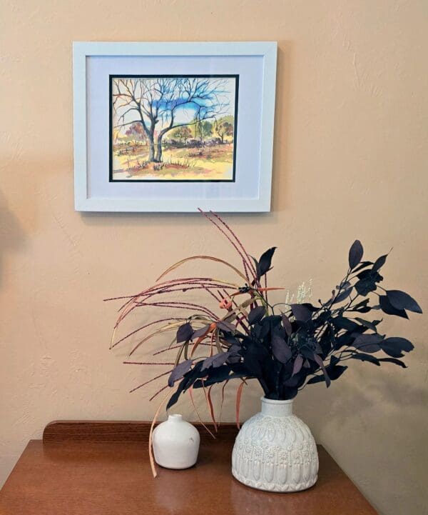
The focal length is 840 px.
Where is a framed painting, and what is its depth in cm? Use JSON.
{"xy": [173, 126], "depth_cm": 165.0}
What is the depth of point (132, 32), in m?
1.637
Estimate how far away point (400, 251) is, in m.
1.682
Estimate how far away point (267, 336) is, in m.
1.469
